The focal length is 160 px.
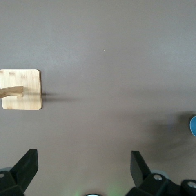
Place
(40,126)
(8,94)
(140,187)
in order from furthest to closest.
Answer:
(40,126)
(8,94)
(140,187)

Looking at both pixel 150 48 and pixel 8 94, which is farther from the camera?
pixel 150 48

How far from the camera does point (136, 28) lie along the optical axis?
58.3cm

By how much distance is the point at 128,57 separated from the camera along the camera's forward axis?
0.600 metres

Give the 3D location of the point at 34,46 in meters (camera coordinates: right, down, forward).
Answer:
(-0.243, -0.197, 0.596)

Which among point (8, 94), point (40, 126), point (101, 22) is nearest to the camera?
point (8, 94)

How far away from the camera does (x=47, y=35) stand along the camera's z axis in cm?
59.0

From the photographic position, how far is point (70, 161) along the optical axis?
673 millimetres

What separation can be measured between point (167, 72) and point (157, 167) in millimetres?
401

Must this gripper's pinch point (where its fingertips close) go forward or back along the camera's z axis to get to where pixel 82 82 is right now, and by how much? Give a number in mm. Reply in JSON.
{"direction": "forward", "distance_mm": 454}

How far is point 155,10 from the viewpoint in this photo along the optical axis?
57.2 cm

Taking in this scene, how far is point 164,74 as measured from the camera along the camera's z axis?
0.609 metres

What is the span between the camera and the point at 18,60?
0.606m

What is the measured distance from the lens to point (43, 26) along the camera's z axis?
0.585 meters

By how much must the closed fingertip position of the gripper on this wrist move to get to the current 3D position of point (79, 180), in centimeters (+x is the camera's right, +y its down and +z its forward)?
(-7.0, 30.0, 52.4)

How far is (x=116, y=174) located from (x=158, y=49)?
0.539 metres

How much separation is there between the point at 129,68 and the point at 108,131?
10.36 inches

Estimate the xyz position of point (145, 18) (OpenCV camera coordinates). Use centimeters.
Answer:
(17.2, -28.9, 57.6)

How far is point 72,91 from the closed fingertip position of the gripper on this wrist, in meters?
0.477

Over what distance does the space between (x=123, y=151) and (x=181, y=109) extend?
29.0cm

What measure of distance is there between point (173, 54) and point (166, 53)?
28 millimetres

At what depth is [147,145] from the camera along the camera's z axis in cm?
65.6

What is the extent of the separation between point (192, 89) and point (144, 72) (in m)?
0.202

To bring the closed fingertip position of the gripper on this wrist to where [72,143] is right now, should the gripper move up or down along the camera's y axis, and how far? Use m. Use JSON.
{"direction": "down", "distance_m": 0.129}

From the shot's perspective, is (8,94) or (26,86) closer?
(8,94)

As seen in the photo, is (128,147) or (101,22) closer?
(101,22)

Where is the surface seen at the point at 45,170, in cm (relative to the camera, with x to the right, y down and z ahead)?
(-23.2, 31.8, 68.1)
